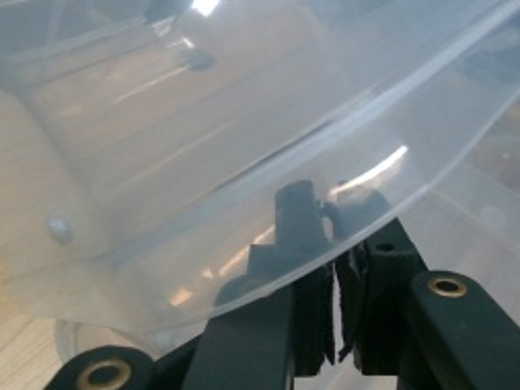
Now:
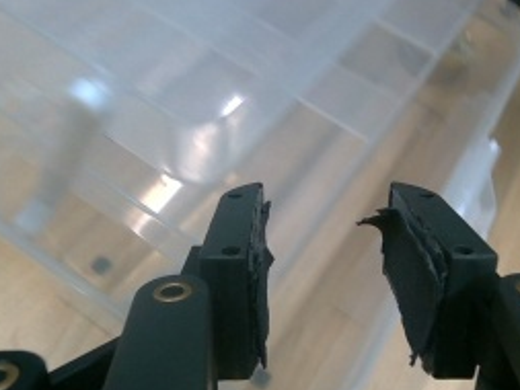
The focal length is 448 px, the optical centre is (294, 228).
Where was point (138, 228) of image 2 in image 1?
hidden
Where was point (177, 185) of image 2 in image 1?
hidden
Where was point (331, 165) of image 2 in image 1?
hidden
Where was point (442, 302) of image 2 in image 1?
on the gripper
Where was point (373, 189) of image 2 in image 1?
hidden
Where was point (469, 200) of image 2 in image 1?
out of view
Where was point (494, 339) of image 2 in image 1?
on the gripper
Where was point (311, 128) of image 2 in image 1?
hidden
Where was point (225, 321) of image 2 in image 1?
on the gripper
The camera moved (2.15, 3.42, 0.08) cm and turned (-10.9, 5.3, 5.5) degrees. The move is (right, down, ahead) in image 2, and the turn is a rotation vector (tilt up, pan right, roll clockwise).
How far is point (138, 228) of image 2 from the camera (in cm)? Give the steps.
In image 1: hidden, so can't triangulate
Depth ≈ 29.4 cm
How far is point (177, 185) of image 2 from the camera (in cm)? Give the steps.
In image 1: hidden, so can't triangulate
Depth ≈ 31.5 cm
